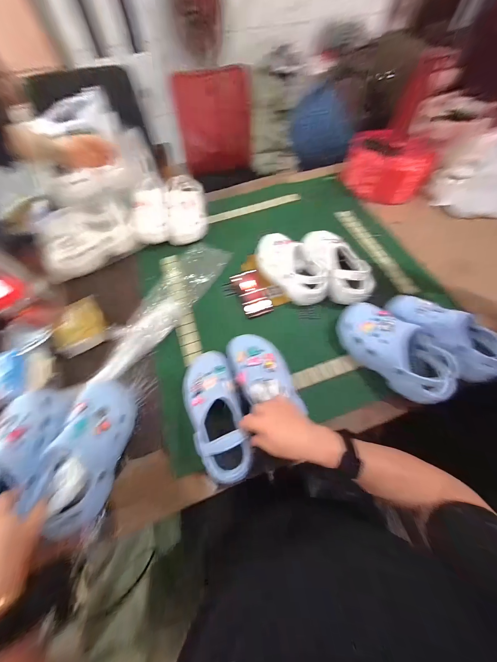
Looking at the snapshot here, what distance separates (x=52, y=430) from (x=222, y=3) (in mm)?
2336

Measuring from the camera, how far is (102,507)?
0.442m

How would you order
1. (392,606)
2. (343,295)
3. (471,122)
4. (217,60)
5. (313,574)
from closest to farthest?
(392,606) → (313,574) → (343,295) → (471,122) → (217,60)

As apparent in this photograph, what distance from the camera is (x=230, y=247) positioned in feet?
3.714

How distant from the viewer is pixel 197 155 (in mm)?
1717

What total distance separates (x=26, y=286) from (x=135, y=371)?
0.425 metres

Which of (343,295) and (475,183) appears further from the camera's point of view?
(475,183)

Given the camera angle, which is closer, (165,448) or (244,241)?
(165,448)

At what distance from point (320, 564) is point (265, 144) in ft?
8.538

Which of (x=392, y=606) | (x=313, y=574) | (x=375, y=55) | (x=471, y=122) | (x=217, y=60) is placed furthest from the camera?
(x=217, y=60)

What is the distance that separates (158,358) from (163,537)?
0.447 m

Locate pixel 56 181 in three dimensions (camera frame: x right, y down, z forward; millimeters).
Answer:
(-631, -492, 743)

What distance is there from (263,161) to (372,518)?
2531 millimetres

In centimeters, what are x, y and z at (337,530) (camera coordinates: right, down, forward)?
(17.5, 39.3, 44.5)

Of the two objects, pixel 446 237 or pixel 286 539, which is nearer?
pixel 286 539

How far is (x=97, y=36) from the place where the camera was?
1.564 metres

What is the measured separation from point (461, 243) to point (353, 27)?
1.948m

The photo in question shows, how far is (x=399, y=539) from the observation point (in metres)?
0.378

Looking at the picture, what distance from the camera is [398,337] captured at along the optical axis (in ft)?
1.607

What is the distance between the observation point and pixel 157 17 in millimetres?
1407

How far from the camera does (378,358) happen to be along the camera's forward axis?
1.685 ft

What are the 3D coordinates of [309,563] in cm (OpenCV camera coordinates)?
(11.9, 45.7, 44.5)

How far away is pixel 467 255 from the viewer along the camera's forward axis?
34.98 inches
